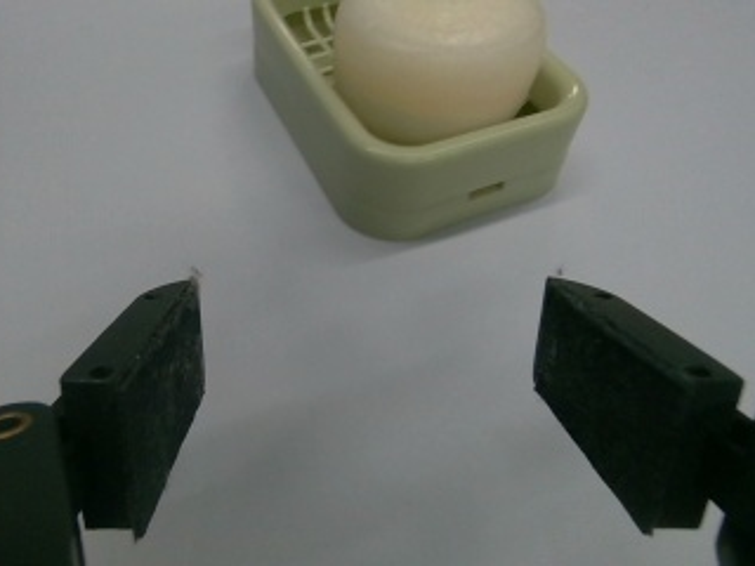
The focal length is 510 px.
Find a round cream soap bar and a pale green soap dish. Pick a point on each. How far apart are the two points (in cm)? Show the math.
Round cream soap bar: at (435, 57), depth ~ 14.4 cm
Pale green soap dish: at (404, 189), depth ~ 15.3 cm
Offset across the image ~ 3.7 cm
Depth offset = 15.3 - 14.4 = 0.9 cm
Total distance = sqrt(offset across the image**2 + depth offset**2) = sqrt(3.7**2 + 0.9**2) = 3.8 cm
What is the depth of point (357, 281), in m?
0.158
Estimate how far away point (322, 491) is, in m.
0.123
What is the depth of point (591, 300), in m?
0.087
